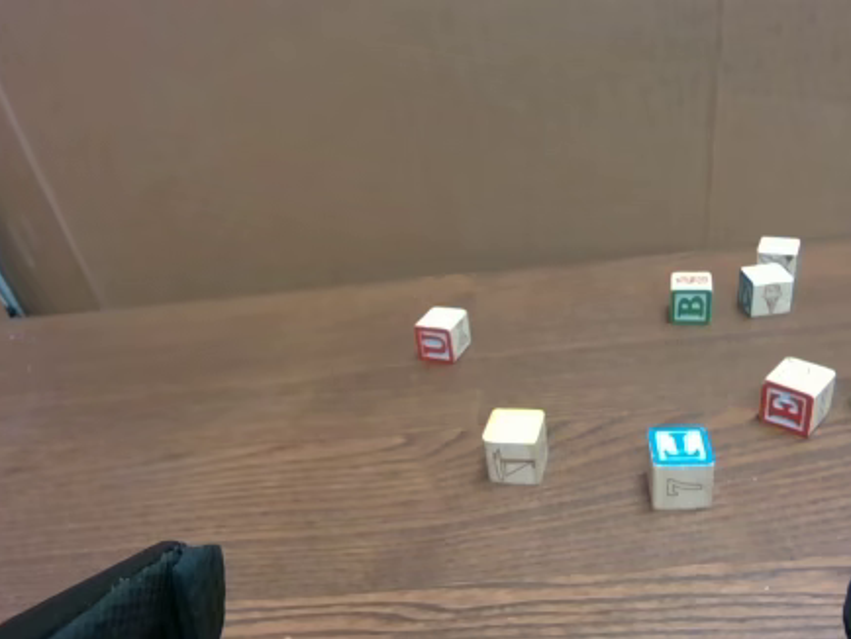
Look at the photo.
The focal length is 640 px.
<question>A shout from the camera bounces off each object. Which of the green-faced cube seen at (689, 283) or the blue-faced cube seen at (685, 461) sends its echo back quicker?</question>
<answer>The blue-faced cube.</answer>
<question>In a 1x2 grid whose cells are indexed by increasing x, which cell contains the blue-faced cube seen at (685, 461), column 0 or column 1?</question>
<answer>Column 1.</answer>
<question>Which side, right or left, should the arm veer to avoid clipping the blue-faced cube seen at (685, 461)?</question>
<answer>Left.</answer>
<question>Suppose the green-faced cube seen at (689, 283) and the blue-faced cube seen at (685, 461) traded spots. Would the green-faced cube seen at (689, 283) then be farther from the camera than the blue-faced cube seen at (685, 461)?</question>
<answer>No.</answer>
